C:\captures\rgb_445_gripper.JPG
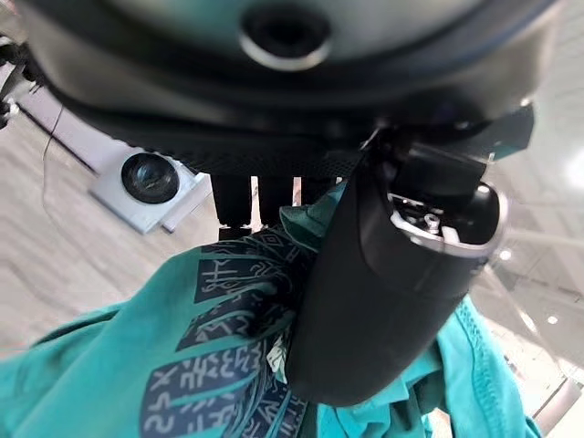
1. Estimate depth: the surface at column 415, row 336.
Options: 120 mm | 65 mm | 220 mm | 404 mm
65 mm
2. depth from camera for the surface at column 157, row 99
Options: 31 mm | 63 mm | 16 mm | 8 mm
63 mm
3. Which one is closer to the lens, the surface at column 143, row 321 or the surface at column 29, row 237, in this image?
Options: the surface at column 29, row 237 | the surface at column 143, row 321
the surface at column 143, row 321
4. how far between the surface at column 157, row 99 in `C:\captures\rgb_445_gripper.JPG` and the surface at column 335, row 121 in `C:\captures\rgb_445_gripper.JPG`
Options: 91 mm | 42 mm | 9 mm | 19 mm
42 mm
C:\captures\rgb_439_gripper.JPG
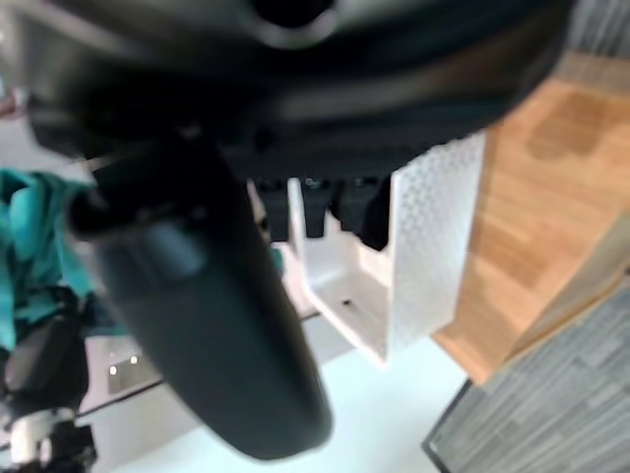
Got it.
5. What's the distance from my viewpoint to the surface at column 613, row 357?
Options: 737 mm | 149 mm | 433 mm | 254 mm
737 mm
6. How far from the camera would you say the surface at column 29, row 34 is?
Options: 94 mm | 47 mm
47 mm
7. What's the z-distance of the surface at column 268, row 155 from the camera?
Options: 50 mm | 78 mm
78 mm
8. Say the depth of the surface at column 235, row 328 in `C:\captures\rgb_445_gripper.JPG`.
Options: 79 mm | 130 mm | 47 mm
79 mm
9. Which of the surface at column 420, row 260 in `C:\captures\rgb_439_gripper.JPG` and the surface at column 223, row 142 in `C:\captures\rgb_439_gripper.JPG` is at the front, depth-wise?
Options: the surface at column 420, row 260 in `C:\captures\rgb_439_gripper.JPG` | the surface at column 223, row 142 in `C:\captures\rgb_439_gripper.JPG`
the surface at column 223, row 142 in `C:\captures\rgb_439_gripper.JPG`
